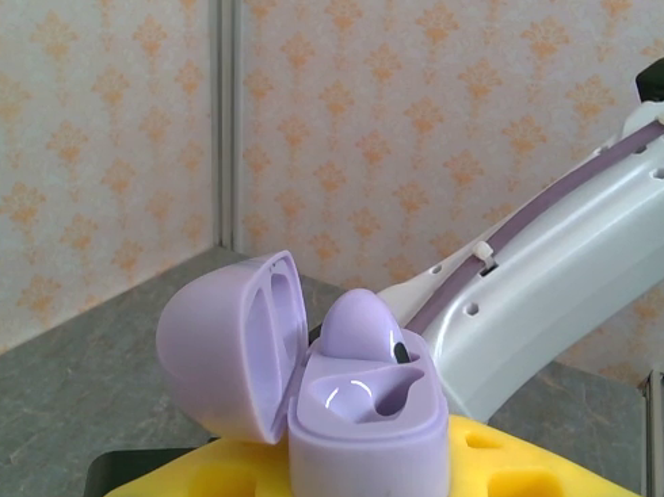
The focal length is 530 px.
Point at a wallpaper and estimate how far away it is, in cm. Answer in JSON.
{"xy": [76, 132], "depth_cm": 66.9}
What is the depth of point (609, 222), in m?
0.208
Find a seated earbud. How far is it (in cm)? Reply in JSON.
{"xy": [359, 328], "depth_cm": 8.1}
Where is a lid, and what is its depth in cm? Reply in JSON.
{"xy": [232, 340], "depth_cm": 6.3}
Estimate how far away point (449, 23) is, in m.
0.697
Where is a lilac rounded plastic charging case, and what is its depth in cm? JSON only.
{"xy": [340, 387], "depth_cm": 7.1}
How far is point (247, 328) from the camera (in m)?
0.067
